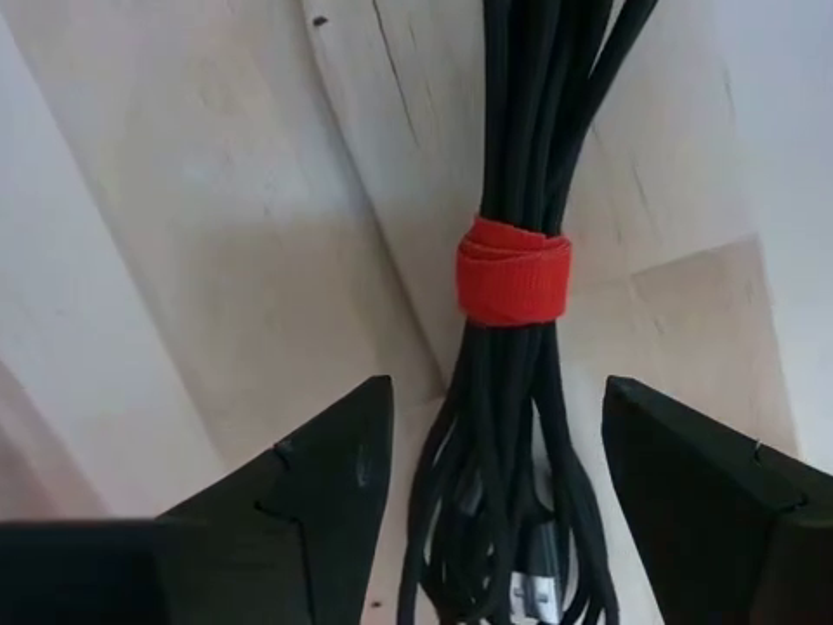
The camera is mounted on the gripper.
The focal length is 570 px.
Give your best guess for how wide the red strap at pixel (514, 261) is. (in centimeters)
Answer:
2.1 centimeters.
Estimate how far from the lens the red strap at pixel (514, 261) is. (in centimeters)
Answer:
9.9 centimeters.
